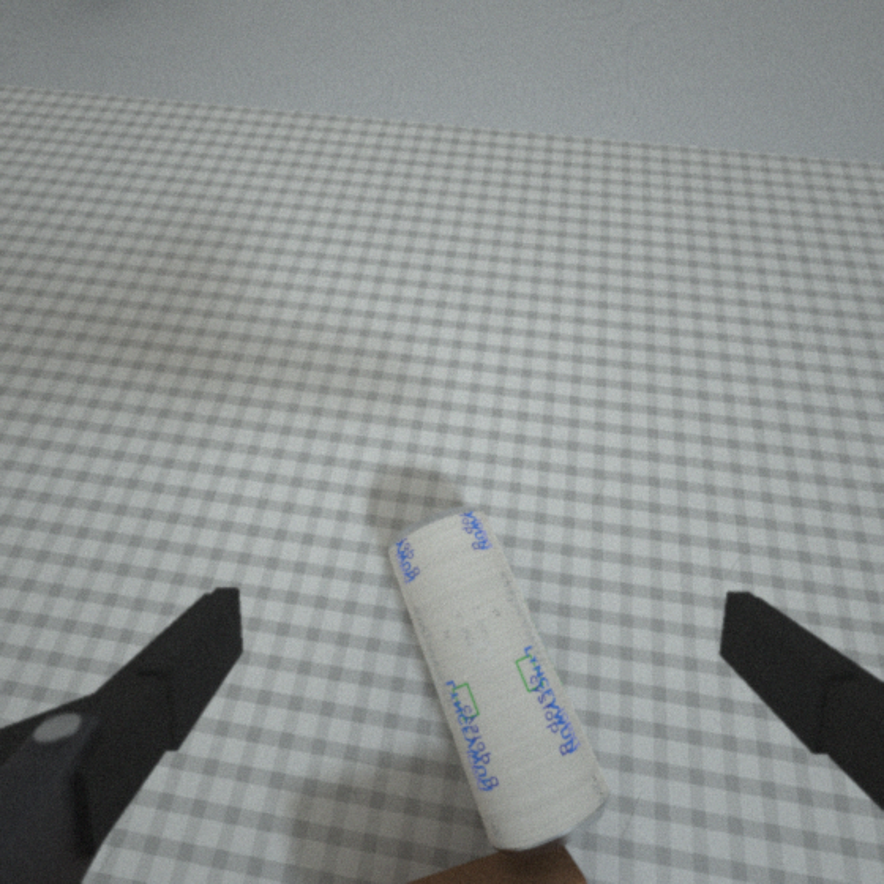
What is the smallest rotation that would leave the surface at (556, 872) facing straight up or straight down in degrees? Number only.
90

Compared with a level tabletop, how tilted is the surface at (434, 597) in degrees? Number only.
30

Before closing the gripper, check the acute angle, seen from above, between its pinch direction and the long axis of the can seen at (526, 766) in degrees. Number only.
68

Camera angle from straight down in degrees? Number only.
25

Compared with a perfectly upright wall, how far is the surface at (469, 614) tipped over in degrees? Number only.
85

